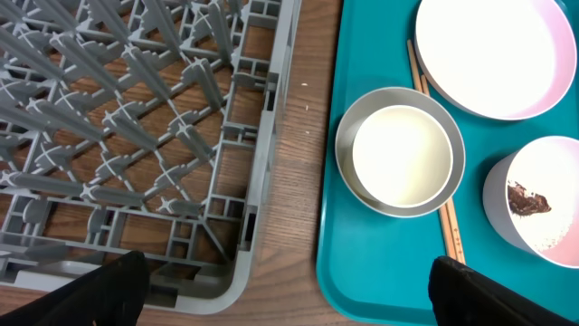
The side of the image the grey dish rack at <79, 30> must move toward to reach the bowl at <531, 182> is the right.
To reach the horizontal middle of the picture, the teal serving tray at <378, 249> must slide left.
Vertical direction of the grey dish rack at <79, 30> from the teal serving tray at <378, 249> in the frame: up
